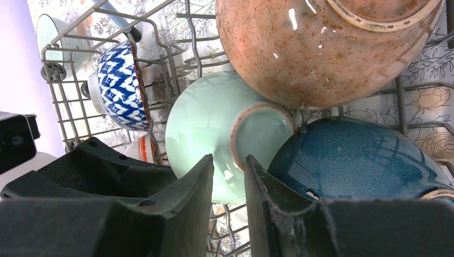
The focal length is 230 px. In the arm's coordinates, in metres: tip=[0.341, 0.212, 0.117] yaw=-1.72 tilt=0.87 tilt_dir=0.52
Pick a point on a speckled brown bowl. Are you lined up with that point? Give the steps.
Speckled brown bowl: pixel (317, 51)
Spot straight below the gripper: (233, 157)
Offset right in the image ~ 0.051 m
Offset up in the image ~ 0.063 m
Image right, in the arm's axes = (cos(yaw), sin(yaw)) = (cos(-1.72), sin(-1.72)) = (-0.149, -0.989)
Image up, in the arm's axes = (-sin(yaw), cos(yaw)) = (0.989, -0.149)
Move = offset right * image right + offset up * image up = 0.051 * (-0.149, -0.989) + 0.063 * (0.989, -0.149) = (0.055, -0.060) m
New position = tip + move = (0.341, 0.212) + (0.055, -0.060) = (0.396, 0.152) m
Length of the move = sqrt(0.055**2 + (-0.060)**2) = 0.081 m
Lined up (within 0.02 m)? 0.081 >= 0.02, so no
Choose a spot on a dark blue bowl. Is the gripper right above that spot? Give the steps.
Dark blue bowl: pixel (349, 159)
Spot straight below the gripper: (233, 157)
Offset right in the image ~ 0.067 m
Offset up in the image ~ 0.010 m
Image right, in the arm's axes = (cos(yaw), sin(yaw)) = (cos(-1.72), sin(-1.72)) = (-0.149, -0.989)
Image up, in the arm's axes = (-sin(yaw), cos(yaw)) = (0.989, -0.149)
Move = offset right * image right + offset up * image up = 0.067 * (-0.149, -0.989) + 0.010 * (0.989, -0.149) = (0.000, -0.068) m
New position = tip + move = (0.341, 0.212) + (0.000, -0.068) = (0.341, 0.144) m
Length of the move = sqrt(0.000**2 + (-0.068)**2) = 0.068 m
Lined up (within 0.02 m)? 0.068 >= 0.02, so no
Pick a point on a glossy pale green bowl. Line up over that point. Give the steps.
Glossy pale green bowl: pixel (226, 122)
Spot straight below the gripper: (233, 157)
Offset right in the image ~ -0.009 m
Offset up in the image ~ 0.021 m
Image right, in the arm's axes = (cos(yaw), sin(yaw)) = (cos(-1.72), sin(-1.72)) = (-0.149, -0.989)
Image up, in the arm's axes = (-sin(yaw), cos(yaw)) = (0.989, -0.149)
Move = offset right * image right + offset up * image up = -0.009 * (-0.149, -0.989) + 0.021 * (0.989, -0.149) = (0.022, 0.006) m
New position = tip + move = (0.341, 0.212) + (0.022, 0.006) = (0.363, 0.218) m
Length of the move = sqrt(0.022**2 + 0.006**2) = 0.023 m
Lined up before the move (within 0.02 m)? 0.023 >= 0.02, so no
